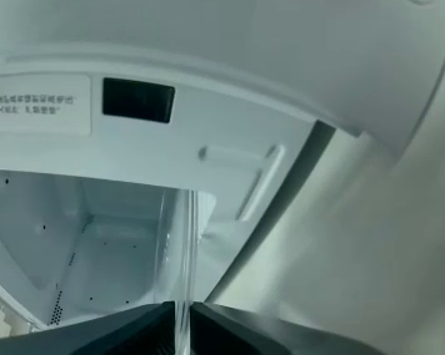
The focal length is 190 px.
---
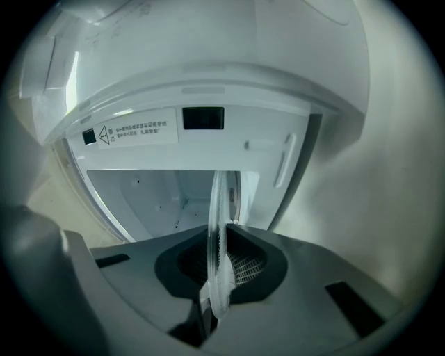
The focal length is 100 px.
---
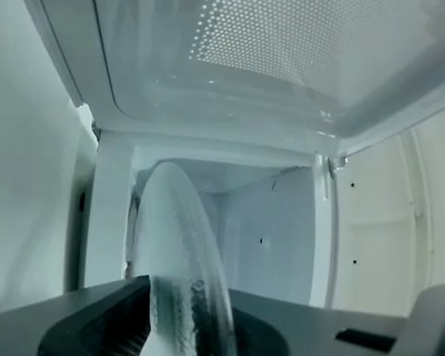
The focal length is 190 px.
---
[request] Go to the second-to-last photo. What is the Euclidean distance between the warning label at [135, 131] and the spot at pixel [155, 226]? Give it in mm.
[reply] Around 252 mm.
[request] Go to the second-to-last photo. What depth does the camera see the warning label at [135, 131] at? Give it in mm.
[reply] Around 52 mm.
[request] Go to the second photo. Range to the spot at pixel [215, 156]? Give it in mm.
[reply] Around 63 mm.
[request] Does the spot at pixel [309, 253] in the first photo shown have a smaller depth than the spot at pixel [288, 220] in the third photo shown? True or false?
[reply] True.
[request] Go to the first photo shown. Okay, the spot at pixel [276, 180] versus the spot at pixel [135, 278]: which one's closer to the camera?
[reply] The spot at pixel [276, 180].
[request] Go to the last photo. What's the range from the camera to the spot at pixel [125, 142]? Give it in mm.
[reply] Around 132 mm.
